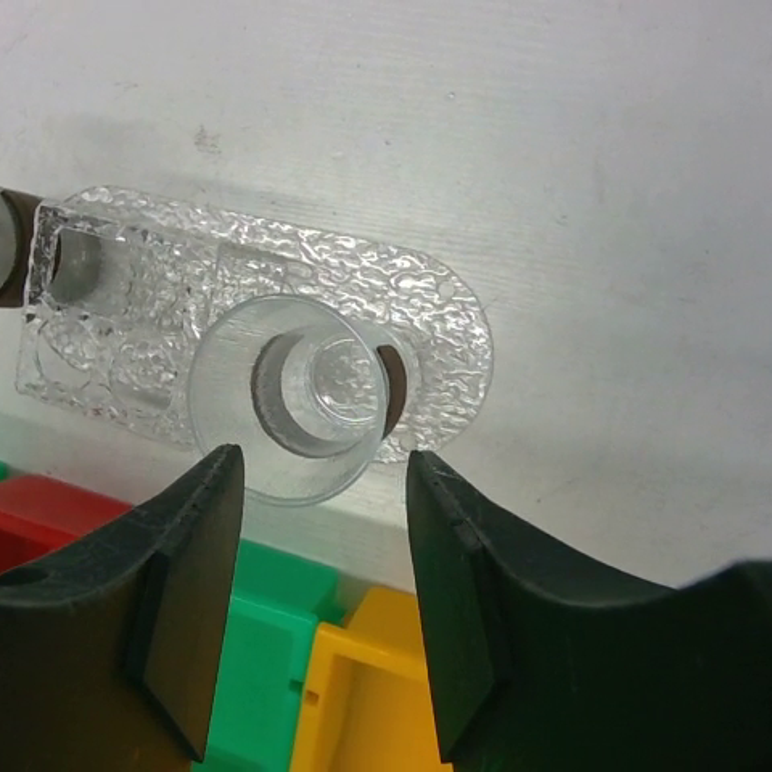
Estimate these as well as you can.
> need to line the fingers up with the orange bin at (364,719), which way, left or right?
right
